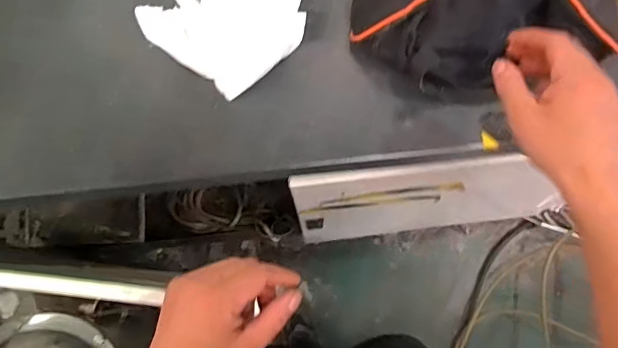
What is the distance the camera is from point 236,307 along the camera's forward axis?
348 millimetres

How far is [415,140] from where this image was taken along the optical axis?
52.2 cm

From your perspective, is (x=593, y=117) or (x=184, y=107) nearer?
(x=593, y=117)

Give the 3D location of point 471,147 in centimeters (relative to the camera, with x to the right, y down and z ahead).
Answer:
(19.0, -3.3, 51.7)

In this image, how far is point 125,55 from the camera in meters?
0.540

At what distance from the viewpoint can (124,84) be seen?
0.533 meters

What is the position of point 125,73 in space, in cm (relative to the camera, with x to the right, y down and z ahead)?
(-22.2, -12.3, 53.6)

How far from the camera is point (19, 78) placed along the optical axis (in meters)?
0.541

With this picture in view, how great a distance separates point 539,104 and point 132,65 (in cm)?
44.6

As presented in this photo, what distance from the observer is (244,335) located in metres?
0.354

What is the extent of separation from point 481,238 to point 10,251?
55.18 inches

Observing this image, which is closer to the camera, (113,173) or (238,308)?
(238,308)

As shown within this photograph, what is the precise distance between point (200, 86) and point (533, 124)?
36.3 cm

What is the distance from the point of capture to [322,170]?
1.748 ft

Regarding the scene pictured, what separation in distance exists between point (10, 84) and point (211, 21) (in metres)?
0.257

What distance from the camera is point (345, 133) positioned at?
0.520 meters

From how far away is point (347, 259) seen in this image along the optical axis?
1.412m

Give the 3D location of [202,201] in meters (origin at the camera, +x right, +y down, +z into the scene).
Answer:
(-0.319, 0.076, 1.353)

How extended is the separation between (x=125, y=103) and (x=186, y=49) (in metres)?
0.096

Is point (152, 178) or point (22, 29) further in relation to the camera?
point (22, 29)

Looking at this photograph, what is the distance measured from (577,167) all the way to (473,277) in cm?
115.7

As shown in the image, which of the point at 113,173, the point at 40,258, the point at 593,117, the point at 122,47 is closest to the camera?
the point at 593,117

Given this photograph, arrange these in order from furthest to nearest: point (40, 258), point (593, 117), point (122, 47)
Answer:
point (40, 258)
point (122, 47)
point (593, 117)
